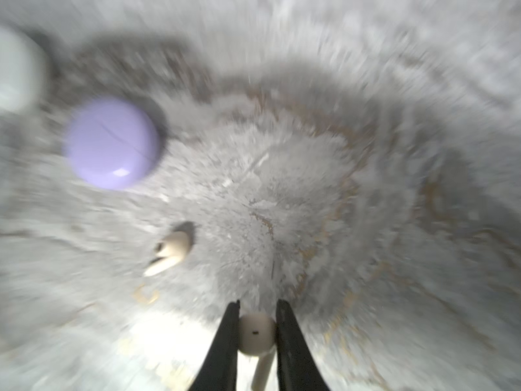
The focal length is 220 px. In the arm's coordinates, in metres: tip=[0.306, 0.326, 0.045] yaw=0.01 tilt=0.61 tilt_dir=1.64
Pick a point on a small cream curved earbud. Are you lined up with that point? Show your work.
Small cream curved earbud: at (172, 250)
Where the gripper would land if it went straight down: (255, 314)
Error right in the image: about -0.046 m
Error up in the image: about 0.023 m
Image right, in the arm's axes = (cos(yaw), sin(yaw)) = (cos(0.01), sin(0.01)) = (1.000, 0.010)
Image up, in the arm's axes = (-sin(yaw), cos(yaw)) = (-0.010, 1.000)
Move = error right * image right + error up * image up = -0.046 * (1.000, 0.010) + 0.023 * (-0.010, 1.000) = (-0.046, 0.023) m
New position = tip + move = (0.306, 0.326) + (-0.046, 0.023) = (0.260, 0.349) m
Length of the move = sqrt((-0.046)^2 + 0.023^2) = 0.051 m
Lined up (within 0.02 m)? 0.051 >= 0.02, so no
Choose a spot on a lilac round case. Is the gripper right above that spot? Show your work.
Lilac round case: at (111, 141)
Where the gripper would land if it went straight down: (255, 314)
Error right in the image: about -0.079 m
Error up in the image: about 0.078 m
Image right, in the arm's axes = (cos(yaw), sin(yaw)) = (cos(0.01), sin(0.01)) = (1.000, 0.010)
Image up, in the arm's axes = (-sin(yaw), cos(yaw)) = (-0.010, 1.000)
Move = error right * image right + error up * image up = -0.079 * (1.000, 0.010) + 0.078 * (-0.010, 1.000) = (-0.080, 0.077) m
New position = tip + move = (0.306, 0.326) + (-0.080, 0.077) = (0.226, 0.403) m
Length of the move = sqrt((-0.080)^2 + 0.077^2) = 0.111 m
Lined up (within 0.02 m)? 0.111 >= 0.02, so no
